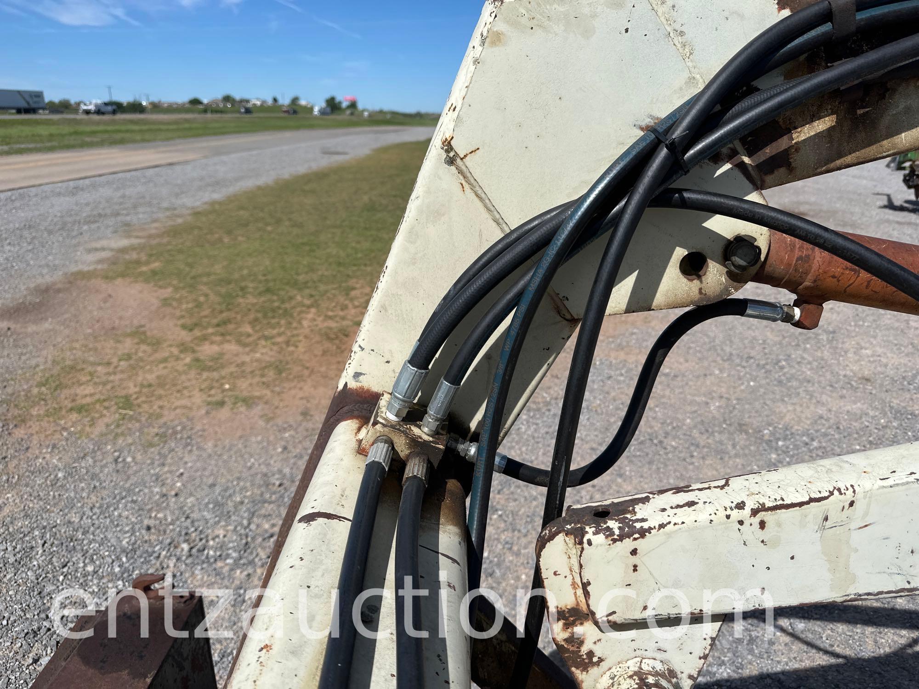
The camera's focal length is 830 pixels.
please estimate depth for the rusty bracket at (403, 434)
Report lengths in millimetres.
About 799 mm
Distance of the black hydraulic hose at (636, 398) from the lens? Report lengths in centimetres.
About 98.6 cm
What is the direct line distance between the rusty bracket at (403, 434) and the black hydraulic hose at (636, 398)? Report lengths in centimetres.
About 32.3 cm
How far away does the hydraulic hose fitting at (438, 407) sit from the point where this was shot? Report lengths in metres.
About 0.787 m
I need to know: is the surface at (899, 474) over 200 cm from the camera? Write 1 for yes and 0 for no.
0
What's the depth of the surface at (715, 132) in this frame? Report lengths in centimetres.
About 72.1 cm
